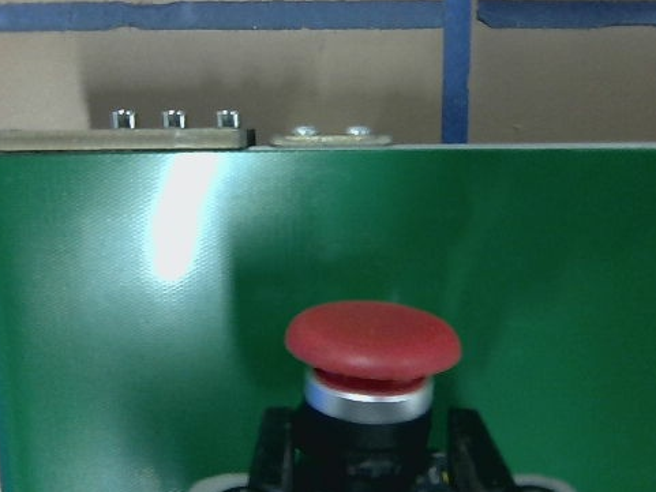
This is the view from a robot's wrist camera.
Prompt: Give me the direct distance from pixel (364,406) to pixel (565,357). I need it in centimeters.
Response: 7.4 centimeters

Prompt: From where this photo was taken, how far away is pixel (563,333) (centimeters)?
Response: 18.1 centimeters

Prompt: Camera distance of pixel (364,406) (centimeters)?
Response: 14.0 centimeters

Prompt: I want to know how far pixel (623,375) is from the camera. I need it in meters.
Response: 0.184 meters

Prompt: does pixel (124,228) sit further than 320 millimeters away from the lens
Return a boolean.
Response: false

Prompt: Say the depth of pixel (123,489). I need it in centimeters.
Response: 19.2 centimeters

